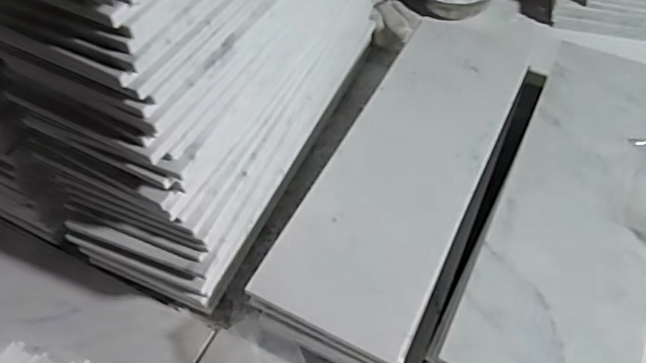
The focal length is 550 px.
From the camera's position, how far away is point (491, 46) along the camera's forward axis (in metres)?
0.718

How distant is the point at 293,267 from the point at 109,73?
0.259 m

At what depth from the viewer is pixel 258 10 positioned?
0.456 metres

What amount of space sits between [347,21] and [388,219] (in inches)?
9.86

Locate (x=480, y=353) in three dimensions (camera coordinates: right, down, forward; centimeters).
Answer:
(13.2, 14.3, 46.8)

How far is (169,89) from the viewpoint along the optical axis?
0.391m

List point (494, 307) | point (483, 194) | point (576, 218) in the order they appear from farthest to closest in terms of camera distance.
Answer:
point (483, 194), point (576, 218), point (494, 307)

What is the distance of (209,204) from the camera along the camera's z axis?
1.610ft

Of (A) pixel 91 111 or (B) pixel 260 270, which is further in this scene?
(B) pixel 260 270

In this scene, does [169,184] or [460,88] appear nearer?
[169,184]

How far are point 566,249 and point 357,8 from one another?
372mm

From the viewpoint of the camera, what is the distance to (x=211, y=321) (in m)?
0.582

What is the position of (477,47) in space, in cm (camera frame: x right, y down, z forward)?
(20.2, -17.6, 71.2)

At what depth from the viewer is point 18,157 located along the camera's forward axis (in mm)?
521

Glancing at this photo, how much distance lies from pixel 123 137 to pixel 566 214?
16.47 inches

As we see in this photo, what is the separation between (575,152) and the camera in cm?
59.1

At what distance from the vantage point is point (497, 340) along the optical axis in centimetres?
47.4

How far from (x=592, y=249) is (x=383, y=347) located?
0.219 metres

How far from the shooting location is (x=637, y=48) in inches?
32.15

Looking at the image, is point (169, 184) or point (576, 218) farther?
point (576, 218)

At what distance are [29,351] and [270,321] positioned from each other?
0.682 feet

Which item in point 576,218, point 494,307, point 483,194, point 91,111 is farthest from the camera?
point 483,194

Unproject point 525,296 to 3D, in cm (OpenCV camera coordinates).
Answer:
(18.2, 10.3, 50.0)
